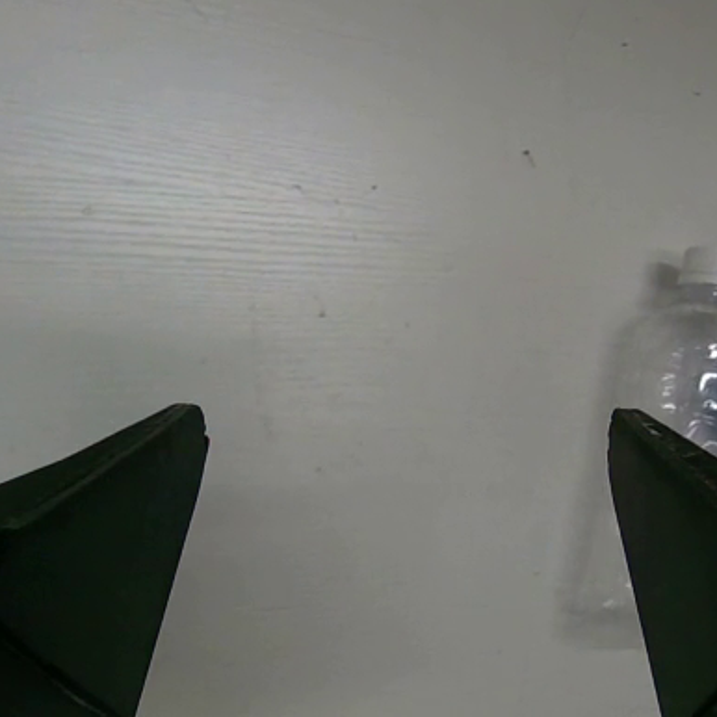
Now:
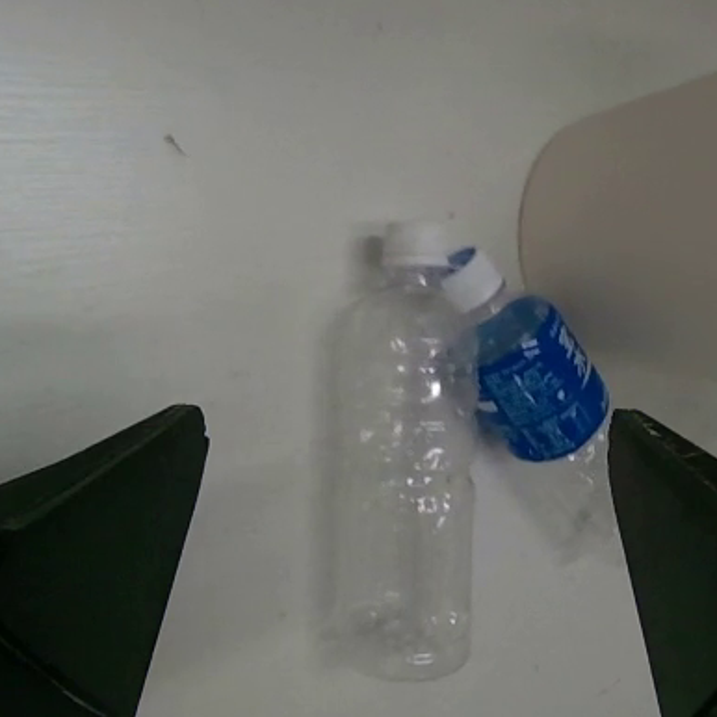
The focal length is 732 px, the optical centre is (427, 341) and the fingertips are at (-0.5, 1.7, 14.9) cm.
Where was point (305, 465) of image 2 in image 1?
[580, 445]
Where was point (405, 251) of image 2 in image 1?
[703, 271]
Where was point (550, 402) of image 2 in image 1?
out of view
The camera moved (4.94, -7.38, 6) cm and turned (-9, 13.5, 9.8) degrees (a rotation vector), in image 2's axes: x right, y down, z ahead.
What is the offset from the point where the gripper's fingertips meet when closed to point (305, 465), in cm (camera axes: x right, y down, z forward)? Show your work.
Match in image 1: (580, 445)
Lens distortion: small
With the camera's turn undone = (580, 445) rotated by (9, -13.5, -9.8) degrees = (411, 316)
Disparity in y = 316 - 465 = -149 px
Pixels from centre = 316 - 341 = -25 px
Depth = (focal length * move down - pixels from centre * move ahead) / disparity = (732 * (-7.38) - (-25) * 6) / (-149) = (-5402.16 - (-150)) / (-149) = -5252.16 / (-149) = 35.2 cm
Right of the camera = (x - centre x) * depth / focal length = (305 - 427) * 35.2 / 732 = -5.9 cm
Down from the camera = (y - centre y) * depth / focal length = (465 - 341) * 35.2 / 732 = 6.0 cm
From the fingertips = (right, down, depth) - fingertips = (-5.9, 6.0, 35.2) - (-0.5, 1.7, 14.9) = (-5.4, 4.3, 20.3) cm
Would closing now pinch that exact spot? no
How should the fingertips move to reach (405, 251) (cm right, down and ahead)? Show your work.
Match in image 1: (703, 271)
Lens distortion: small
With the camera's turn undone = (703, 271) rotated by (9, -13.5, -9.8) degrees = (500, 129)
Disparity in y = 129 - 251 = -122 px
Pixels from centre = 129 - 341 = -212 px
Depth = (focal length * move down - pixels from centre * move ahead) / disparity = (732 * (-7.38) - (-212) * 6) / (-122) = (-5402.16 - (-1272)) / (-122) = -4130.16 / (-122) = 33.9 cm
Right of the camera = (x - centre x) * depth / focal length = (405 - 427) * 33.9 / 732 = -1.0 cm
Down from the camera = (y - centre y) * depth / focal length = (251 - 341) * 33.9 / 732 = -4.2 cm
From the fingertips = (right, down, depth) - fingertips = (-1.0, -4.2, 33.9) - (-0.5, 1.7, 14.9) = (-0.5, -5.9, 19.0) cm
Would closing now pinch that exact spot? no
